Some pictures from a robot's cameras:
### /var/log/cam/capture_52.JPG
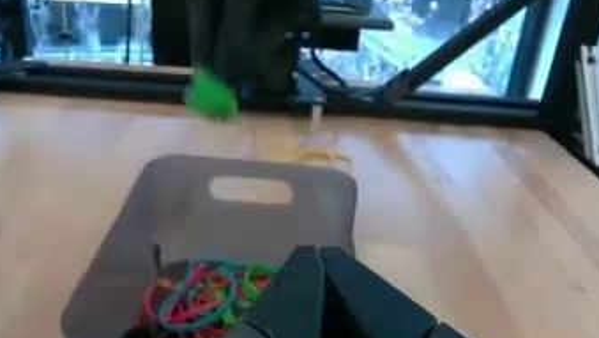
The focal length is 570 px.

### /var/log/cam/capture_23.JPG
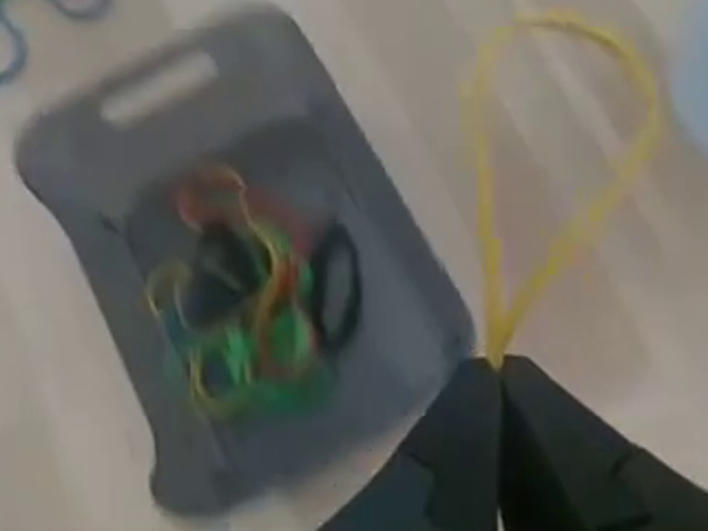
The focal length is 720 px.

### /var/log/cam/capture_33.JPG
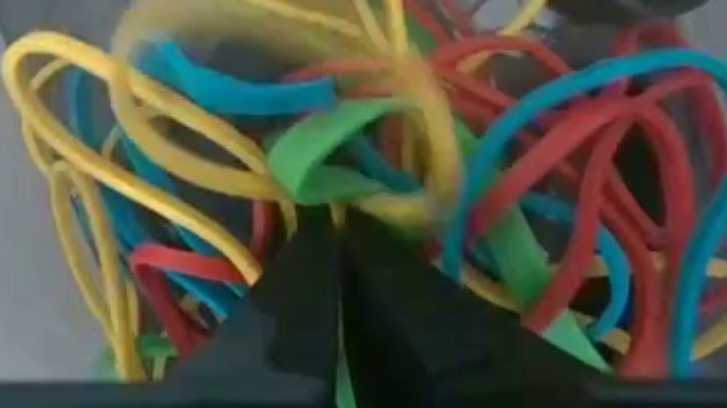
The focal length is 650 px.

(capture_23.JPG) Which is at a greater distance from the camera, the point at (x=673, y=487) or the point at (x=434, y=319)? the point at (x=434, y=319)
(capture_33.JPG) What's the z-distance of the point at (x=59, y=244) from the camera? approximately 0.131 m
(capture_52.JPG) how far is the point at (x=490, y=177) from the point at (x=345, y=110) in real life approximately 0.214 m
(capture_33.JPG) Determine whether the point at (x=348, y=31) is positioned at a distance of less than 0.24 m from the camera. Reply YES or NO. YES
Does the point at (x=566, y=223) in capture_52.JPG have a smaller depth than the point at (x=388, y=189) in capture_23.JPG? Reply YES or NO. NO
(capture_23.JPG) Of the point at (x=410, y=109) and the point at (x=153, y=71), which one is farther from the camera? the point at (x=410, y=109)
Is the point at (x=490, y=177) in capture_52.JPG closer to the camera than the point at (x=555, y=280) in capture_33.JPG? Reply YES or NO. NO
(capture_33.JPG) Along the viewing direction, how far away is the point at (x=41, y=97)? approximately 0.115 m
